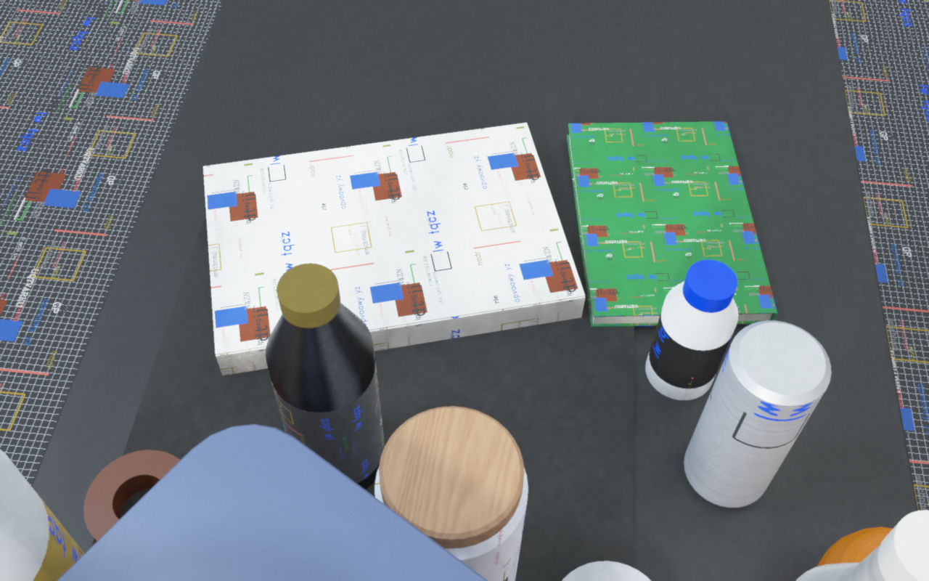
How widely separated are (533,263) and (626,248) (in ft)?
0.24

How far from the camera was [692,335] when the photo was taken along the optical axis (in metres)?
0.60

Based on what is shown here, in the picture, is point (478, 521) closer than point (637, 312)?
Yes

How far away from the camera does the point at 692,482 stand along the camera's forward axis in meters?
0.61

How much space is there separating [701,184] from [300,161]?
302 mm

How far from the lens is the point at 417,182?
2.403ft

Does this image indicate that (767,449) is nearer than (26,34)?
Yes

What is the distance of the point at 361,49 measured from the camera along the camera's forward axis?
86.0 centimetres

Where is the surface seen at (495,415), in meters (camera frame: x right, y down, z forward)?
(0.020, 0.082, 0.646)

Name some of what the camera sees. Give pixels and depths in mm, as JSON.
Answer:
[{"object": "book", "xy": [661, 217], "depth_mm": 731}, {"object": "jar", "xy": [459, 486], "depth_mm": 462}]

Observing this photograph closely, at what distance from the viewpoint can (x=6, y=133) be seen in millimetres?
2032

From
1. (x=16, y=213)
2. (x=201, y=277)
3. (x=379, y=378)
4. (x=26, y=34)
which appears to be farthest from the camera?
(x=26, y=34)

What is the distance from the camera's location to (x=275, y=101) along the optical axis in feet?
2.69

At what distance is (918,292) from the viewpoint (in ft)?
5.98

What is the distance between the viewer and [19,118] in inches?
81.05

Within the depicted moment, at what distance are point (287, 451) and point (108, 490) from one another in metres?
0.21

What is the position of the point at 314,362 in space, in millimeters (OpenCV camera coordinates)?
(-75, 36, 499)

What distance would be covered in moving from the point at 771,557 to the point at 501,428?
8.77 inches
